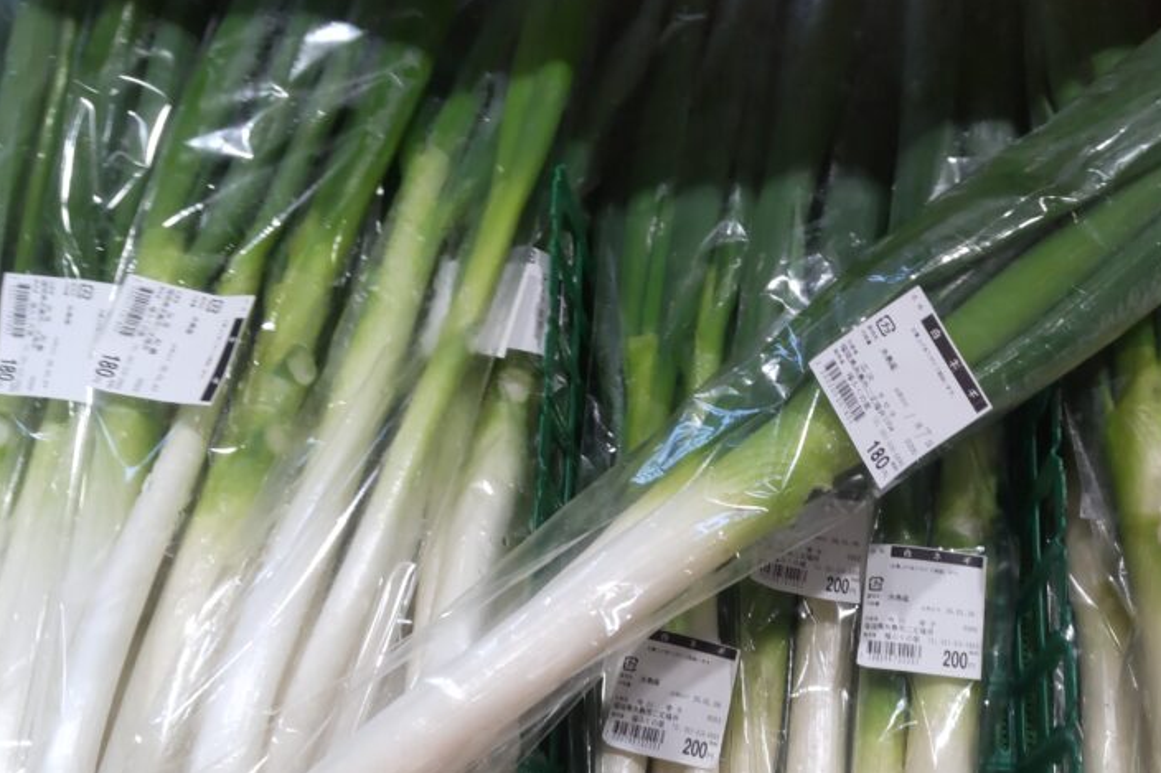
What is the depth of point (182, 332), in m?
0.49
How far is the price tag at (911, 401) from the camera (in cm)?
43.3
